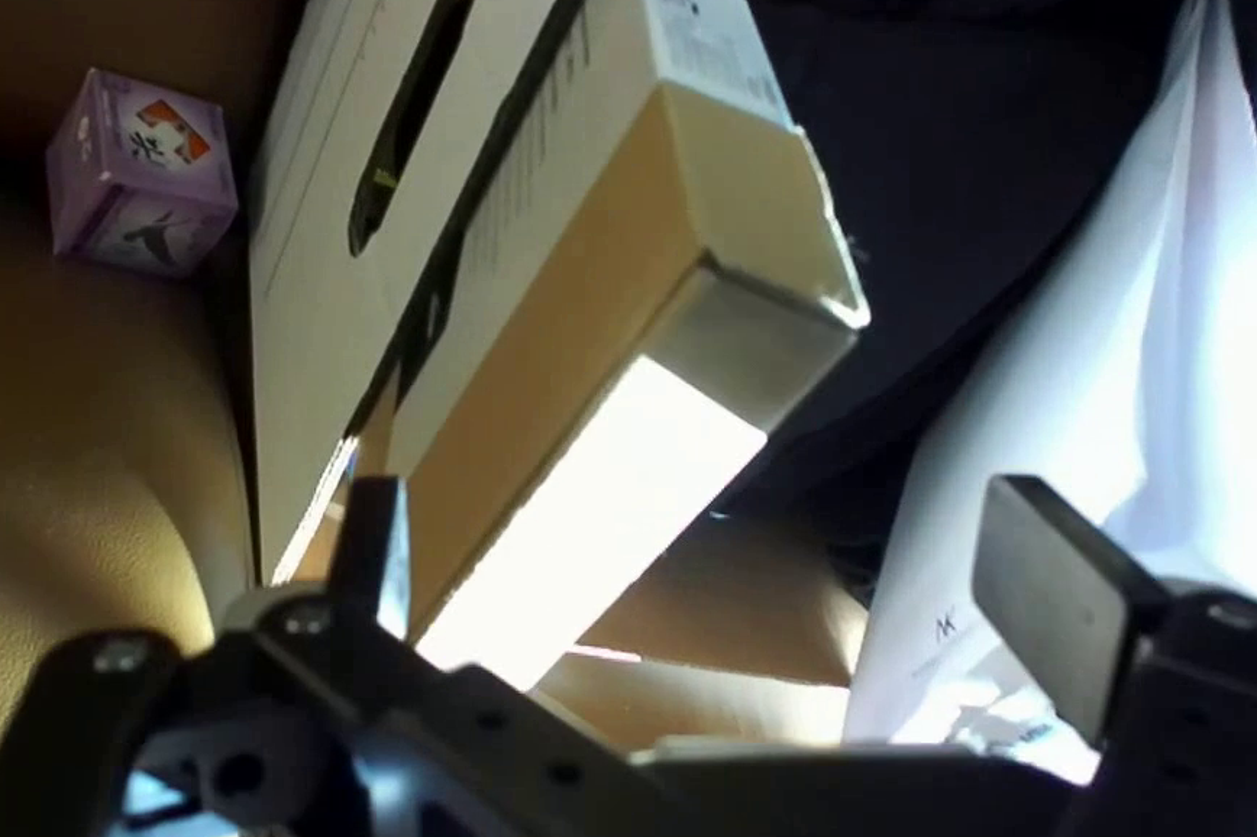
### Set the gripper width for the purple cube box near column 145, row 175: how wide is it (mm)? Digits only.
90

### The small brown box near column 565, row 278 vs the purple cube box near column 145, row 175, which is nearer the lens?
small brown box

